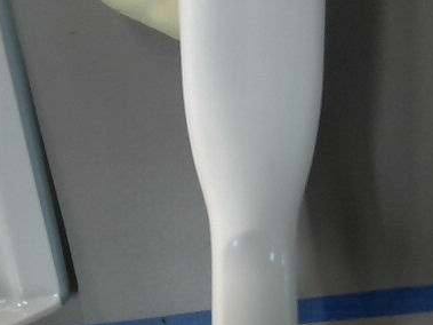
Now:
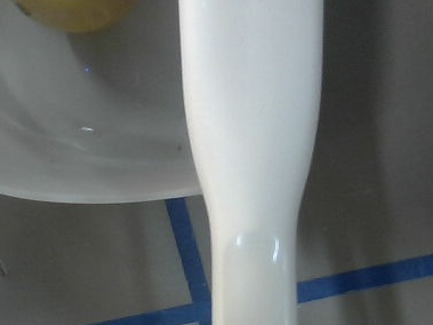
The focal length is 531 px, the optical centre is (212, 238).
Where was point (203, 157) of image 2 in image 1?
moved
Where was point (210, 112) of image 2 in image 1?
moved
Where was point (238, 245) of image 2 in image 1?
moved
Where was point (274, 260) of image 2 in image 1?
moved
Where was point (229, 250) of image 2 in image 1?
moved
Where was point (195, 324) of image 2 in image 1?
out of view
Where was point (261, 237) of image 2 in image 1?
moved
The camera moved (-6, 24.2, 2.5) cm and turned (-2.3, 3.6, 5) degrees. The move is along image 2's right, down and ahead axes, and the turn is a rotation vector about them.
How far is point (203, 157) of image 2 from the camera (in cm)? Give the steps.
Match in image 1: it moved, so can't triangulate
Depth by eye ≈ 15.5 cm
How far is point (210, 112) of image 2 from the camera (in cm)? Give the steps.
Match in image 1: it moved, so can't triangulate
Depth by eye ≈ 15.2 cm
